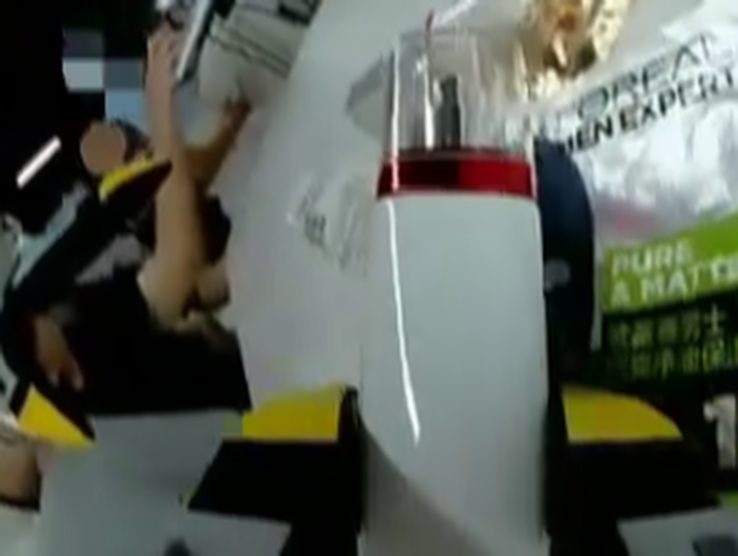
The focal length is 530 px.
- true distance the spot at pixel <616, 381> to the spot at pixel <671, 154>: 6.2cm
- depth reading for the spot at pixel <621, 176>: 13.6cm
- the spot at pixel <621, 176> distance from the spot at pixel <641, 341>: 4.8cm
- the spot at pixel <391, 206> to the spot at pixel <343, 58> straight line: 34.8cm
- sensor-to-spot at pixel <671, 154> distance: 12.1cm
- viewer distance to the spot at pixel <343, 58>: 40.2cm
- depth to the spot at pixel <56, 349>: 28.6cm
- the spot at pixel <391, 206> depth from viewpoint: 9.6cm
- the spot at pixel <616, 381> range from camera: 12.4cm
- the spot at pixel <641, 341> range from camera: 12.0cm
